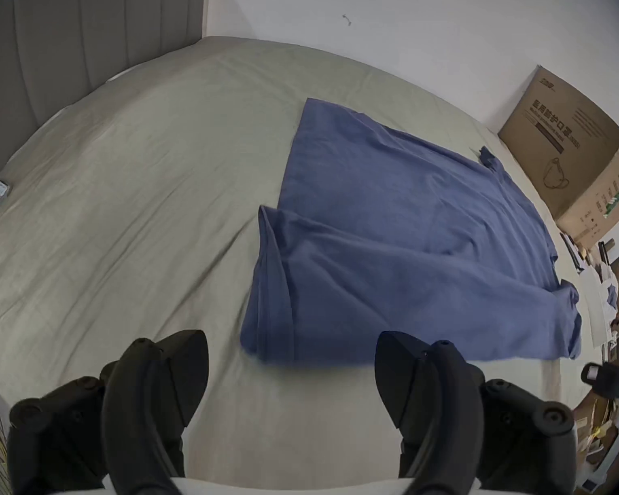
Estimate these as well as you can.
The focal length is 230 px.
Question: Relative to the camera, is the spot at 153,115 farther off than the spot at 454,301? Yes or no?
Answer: Yes.

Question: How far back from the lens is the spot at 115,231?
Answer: About 15.5 cm.

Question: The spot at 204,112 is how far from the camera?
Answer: About 27.4 cm.

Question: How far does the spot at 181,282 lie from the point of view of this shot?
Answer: About 15.3 cm.

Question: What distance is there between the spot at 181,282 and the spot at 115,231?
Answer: About 8.6 cm.

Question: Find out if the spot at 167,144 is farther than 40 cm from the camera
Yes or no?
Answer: No.

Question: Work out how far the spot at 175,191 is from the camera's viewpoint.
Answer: About 19.3 cm.

